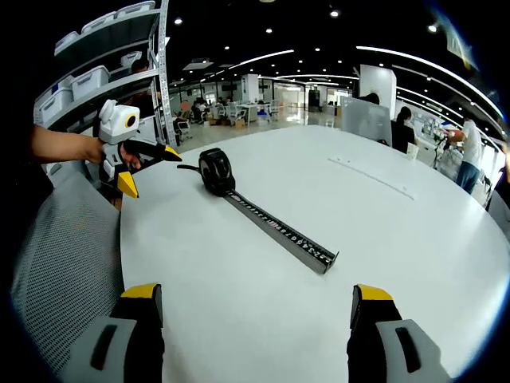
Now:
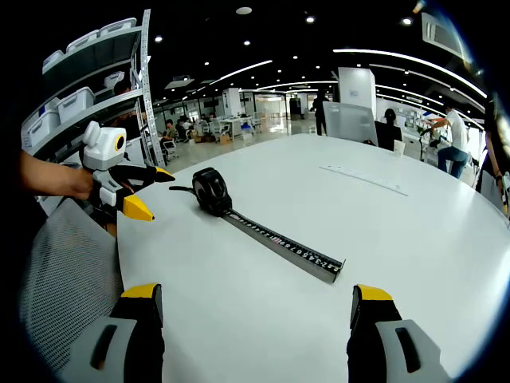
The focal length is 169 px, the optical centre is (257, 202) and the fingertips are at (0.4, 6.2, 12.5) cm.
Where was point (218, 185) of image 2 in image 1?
[223, 165]
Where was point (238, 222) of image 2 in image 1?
[239, 203]
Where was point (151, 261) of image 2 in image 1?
[152, 235]
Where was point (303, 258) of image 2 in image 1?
[297, 245]
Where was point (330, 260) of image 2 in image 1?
[324, 250]
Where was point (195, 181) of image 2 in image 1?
[201, 160]
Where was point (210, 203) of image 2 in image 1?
[213, 183]
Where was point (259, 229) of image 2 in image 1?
[258, 212]
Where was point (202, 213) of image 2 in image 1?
[205, 192]
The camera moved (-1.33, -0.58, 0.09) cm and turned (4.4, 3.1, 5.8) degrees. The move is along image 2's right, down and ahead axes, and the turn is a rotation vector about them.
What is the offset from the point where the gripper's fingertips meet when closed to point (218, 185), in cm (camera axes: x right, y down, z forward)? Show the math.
Match in image 1: (223, 165)
Lens distortion: small
Corrected for the turn = (223, 165) rotated by (-4.4, -3.1, -5.8) degrees = (211, 182)
Parallax in x = 211 - 218 = -7 px, too small to triangulate
Depth: about 30.7 cm
Right of the camera: about -7.2 cm
Down from the camera: about -3.2 cm
Offset = (right, down, depth) - fingertips = (-7.2, -3.2, 30.7) - (0.4, 6.2, 12.5) = (-7.6, -9.4, 18.2) cm
Between the fingers? no
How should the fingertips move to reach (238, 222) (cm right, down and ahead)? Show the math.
Match in image 1: (239, 203)
Lens distortion: small
Corrected for the turn = (239, 203) rotated by (-4.4, -3.1, -5.8) degrees = (230, 218)
Parallax in x = 230 - 238 = -8 px, too small to triangulate
Depth: about 28.6 cm
Right of the camera = (x - centre x) * depth / focal length = (238 - 257) * 28.6 / 169 = -3.2 cm
Down from the camera = (y - centre y) * depth / focal length = (222 - 202) * 28.6 / 169 = 3.4 cm
Offset = (right, down, depth) - fingertips = (-3.2, 3.4, 28.6) - (0.4, 6.2, 12.5) = (-3.6, -2.8, 16.1) cm
Between the fingers? no
